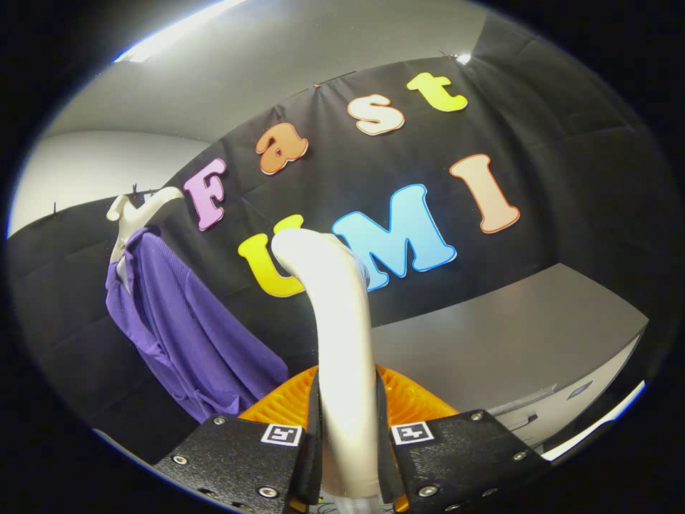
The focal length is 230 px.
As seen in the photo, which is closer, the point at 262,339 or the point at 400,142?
the point at 400,142

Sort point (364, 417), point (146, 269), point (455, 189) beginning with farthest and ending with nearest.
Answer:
point (455, 189)
point (146, 269)
point (364, 417)

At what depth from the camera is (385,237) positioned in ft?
2.481

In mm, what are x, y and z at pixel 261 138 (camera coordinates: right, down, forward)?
(-353, -594, 855)

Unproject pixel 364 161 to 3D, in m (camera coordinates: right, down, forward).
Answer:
(0.076, -0.380, 0.749)

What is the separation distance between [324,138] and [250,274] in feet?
2.242

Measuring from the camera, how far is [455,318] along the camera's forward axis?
0.413 m

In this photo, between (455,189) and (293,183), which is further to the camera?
(293,183)

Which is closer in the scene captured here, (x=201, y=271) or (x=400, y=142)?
(x=400, y=142)

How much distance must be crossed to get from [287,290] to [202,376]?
1.933 feet

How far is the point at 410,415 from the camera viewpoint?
0.074 meters

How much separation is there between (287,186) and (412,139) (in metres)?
0.499

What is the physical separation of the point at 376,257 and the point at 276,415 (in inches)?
28.22

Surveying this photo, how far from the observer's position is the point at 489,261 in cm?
65.4

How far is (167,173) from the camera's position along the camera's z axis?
186.6 centimetres

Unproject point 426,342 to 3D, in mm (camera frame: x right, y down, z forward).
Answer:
(153, 177, 381)

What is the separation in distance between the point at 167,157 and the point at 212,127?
93.8 centimetres

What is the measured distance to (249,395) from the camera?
301mm

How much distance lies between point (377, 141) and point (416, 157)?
15.4cm

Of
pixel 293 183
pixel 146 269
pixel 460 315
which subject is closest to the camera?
pixel 146 269

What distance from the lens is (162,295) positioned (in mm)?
291

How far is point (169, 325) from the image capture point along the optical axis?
29.8 centimetres

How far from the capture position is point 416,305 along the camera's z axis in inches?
29.49
